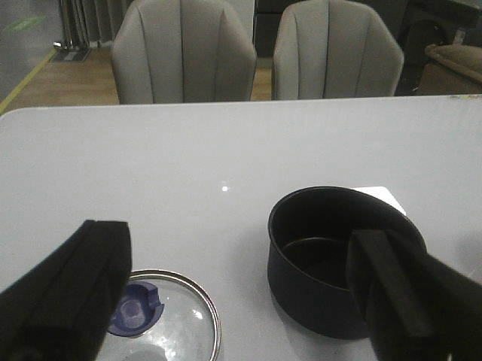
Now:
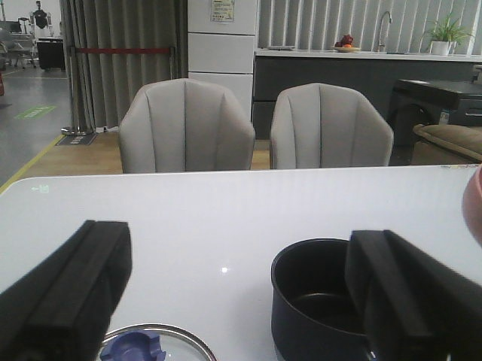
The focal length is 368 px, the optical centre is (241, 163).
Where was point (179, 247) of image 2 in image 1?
[177, 187]
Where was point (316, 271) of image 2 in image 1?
[315, 217]
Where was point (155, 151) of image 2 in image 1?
[151, 75]
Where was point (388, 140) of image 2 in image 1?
[397, 64]
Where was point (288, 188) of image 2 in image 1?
[290, 121]
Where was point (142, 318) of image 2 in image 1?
[141, 264]
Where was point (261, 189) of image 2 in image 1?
[262, 122]
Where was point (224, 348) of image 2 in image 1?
[221, 292]
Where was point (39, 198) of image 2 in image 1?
[32, 132]
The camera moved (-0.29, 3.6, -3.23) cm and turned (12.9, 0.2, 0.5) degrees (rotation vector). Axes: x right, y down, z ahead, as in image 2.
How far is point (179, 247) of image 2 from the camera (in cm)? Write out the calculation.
Match in image 1: (177, 187)
Lens distortion: small
With the camera's turn undone = (177, 187) rotated by (-12.9, -0.2, -0.5) degrees = (174, 274)
Parallax in y = 274 - 247 = 27 px
Pixels from centre = 274 - 163 = 111 px
Depth = (focal length * move down - pixels from centre * move ahead) / parallax = (368 * 3.6 - 111 * (-3.23)) / 27 = (1324.8 - (-358.53)) / 27 = 1683.33 / 27 = 62.3 cm
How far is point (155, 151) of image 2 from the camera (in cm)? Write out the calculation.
Match in image 1: (151, 75)
Lens distortion: small
With the camera's turn undone = (151, 75) rotated by (-12.9, -0.2, -0.5) degrees = (152, 160)
Parallax in y = 160 - 151 = 9 px, too small to triangulate
Depth by eye ~ 139.0 cm
